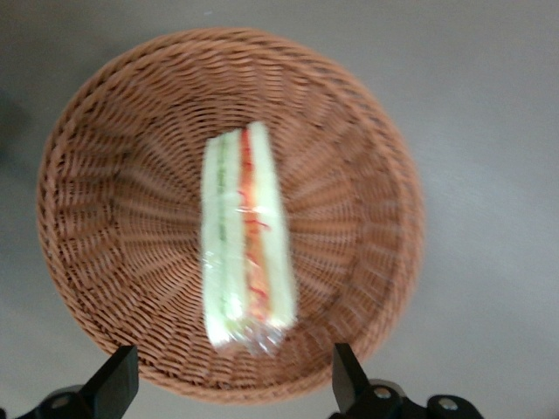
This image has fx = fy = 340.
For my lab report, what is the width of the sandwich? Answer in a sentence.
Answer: The sandwich is approximately 5.6 centimeters in width.
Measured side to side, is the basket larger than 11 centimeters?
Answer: yes
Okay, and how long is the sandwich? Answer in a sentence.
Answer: In the real world, the longest dimension of the sandwich is about 15.3 centimeters.
